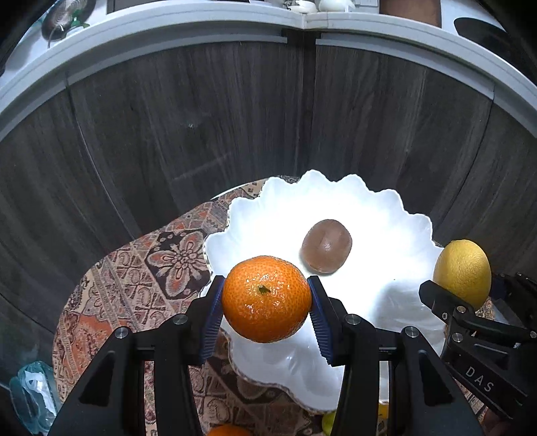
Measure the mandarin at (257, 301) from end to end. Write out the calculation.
True size ≈ 4.4 cm
Edge pixels: (223, 314), (308, 284)
Size in the image = √((308 − 223)² + (314 − 284)²) = 90 px
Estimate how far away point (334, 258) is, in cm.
21.7
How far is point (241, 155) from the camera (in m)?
0.412
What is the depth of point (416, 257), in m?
0.215
